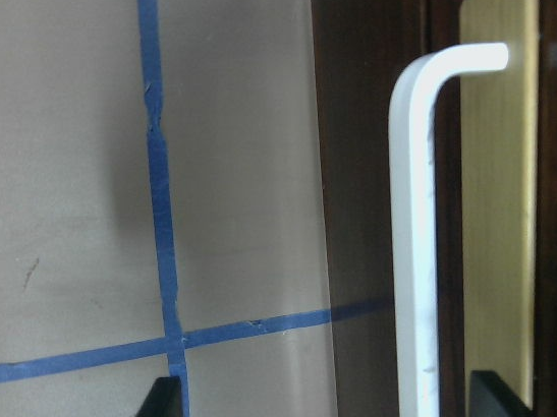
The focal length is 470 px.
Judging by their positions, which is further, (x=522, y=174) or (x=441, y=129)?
(x=441, y=129)

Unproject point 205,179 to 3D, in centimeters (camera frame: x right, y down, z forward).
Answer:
(-4.2, -1.7, 27.3)

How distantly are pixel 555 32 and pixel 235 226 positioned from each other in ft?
0.64

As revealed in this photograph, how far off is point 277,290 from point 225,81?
0.13 m

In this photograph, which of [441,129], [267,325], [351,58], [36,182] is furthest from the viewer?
[267,325]

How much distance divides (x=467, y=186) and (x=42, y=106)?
0.21 metres

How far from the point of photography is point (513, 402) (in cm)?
12.1

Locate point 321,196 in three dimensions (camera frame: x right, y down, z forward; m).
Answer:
(0.027, -0.007, 0.295)

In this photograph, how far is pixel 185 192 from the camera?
10.65 inches

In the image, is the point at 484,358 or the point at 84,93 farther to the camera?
the point at 84,93

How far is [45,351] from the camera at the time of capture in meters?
0.26

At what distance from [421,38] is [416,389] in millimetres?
119

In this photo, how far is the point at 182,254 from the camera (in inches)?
10.81

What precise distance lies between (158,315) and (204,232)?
55 millimetres

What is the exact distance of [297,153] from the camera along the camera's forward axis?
0.29m

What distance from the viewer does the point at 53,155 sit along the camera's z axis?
0.817 feet

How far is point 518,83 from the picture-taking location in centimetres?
12.8

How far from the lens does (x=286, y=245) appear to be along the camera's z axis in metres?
0.29

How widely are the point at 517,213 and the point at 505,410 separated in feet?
0.17

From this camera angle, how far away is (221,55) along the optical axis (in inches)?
10.51

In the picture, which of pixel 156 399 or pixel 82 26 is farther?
pixel 82 26

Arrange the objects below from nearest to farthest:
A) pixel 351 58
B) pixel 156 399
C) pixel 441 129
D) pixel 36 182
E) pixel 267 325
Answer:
pixel 156 399, pixel 441 129, pixel 351 58, pixel 36 182, pixel 267 325

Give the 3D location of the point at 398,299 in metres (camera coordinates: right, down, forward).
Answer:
(0.038, 0.029, 0.148)
